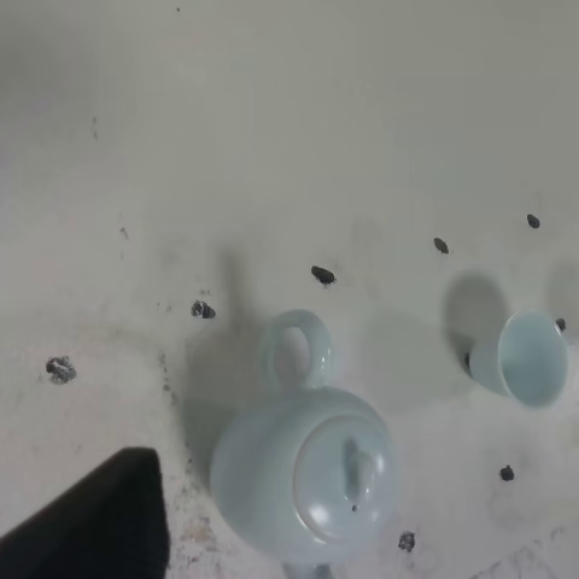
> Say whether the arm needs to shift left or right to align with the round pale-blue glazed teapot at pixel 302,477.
My answer: left.
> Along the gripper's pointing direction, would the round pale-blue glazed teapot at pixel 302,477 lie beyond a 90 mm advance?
Yes
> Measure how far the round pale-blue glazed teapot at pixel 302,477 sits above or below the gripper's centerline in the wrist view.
Roughly 111 mm down.
